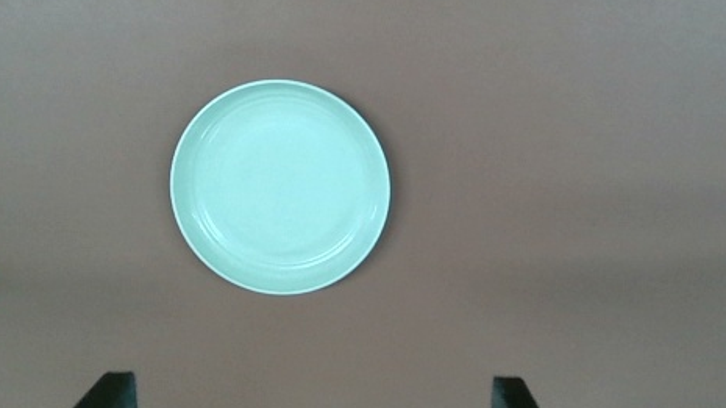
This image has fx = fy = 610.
**Question:** What would you say the width of the round mint-green plate is?
**Answer:** 19.8 cm

